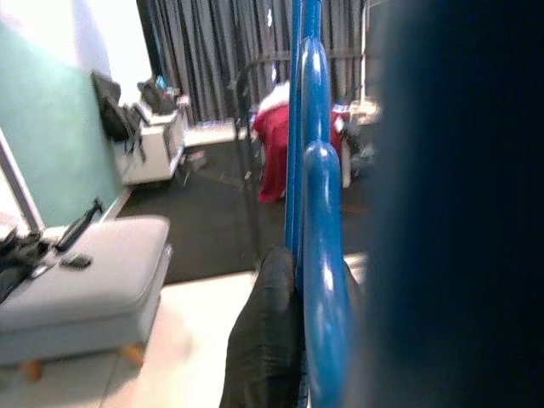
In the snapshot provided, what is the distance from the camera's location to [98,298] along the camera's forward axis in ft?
2.981

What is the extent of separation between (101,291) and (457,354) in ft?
3.336

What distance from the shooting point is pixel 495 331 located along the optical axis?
5.9 cm

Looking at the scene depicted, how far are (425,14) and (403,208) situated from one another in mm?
35

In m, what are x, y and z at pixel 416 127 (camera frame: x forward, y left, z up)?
(0.061, -0.025, 0.013)

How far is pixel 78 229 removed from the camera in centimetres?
117.5

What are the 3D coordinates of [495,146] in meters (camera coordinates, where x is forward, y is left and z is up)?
(0.059, -0.038, 0.010)

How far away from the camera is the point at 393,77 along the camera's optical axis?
6.2 centimetres

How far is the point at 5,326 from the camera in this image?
87.4 centimetres

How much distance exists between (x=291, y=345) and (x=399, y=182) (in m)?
0.042

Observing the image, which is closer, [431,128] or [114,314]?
[431,128]

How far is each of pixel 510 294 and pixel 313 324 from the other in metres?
0.037

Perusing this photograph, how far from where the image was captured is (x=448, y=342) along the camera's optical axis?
0.060 meters

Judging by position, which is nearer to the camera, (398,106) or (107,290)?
(398,106)

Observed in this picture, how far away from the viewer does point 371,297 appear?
0.065 m

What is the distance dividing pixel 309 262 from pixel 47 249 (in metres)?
1.213

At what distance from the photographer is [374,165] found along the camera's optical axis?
6.5 cm

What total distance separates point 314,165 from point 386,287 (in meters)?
0.033

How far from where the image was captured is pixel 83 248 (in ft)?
3.619

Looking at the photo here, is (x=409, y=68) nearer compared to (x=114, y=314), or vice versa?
(x=409, y=68)

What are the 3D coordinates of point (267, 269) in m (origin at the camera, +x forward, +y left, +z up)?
(0.093, 0.002, -0.018)
